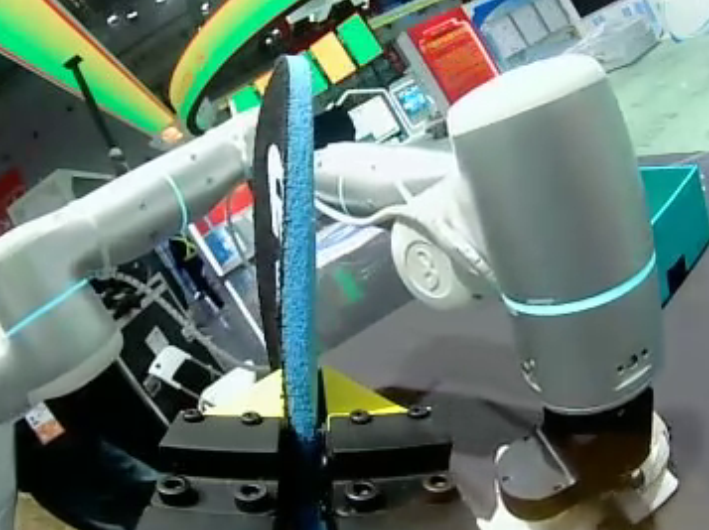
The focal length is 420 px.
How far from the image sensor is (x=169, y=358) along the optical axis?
2167 mm

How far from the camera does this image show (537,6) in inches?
255.70

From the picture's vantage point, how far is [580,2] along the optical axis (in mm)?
5852

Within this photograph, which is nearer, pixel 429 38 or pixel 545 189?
pixel 545 189

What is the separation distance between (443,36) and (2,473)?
8368 millimetres

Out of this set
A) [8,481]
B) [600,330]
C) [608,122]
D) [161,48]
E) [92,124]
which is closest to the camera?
[608,122]

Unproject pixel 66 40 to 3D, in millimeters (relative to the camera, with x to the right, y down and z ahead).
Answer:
(-4592, -3551, 4889)

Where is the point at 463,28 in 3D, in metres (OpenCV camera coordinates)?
(2.210, -4.407, 6.938)

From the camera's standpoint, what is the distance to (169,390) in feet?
6.780

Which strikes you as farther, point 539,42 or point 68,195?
point 539,42

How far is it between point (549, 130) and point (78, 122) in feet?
27.901

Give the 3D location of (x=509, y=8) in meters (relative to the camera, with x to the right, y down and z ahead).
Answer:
(3.198, -4.848, 6.729)

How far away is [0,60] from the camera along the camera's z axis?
4557mm

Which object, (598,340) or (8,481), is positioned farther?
(8,481)

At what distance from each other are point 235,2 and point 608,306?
810.8 cm

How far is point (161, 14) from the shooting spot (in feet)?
20.976

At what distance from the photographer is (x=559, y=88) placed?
160mm

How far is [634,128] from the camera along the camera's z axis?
3.153 metres

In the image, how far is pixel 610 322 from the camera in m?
0.184

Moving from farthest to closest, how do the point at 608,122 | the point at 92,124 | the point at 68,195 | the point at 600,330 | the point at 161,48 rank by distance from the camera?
1. the point at 161,48
2. the point at 92,124
3. the point at 68,195
4. the point at 600,330
5. the point at 608,122

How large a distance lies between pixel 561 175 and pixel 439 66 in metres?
8.043

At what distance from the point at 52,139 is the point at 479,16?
8.534 meters

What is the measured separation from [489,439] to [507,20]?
8484 mm
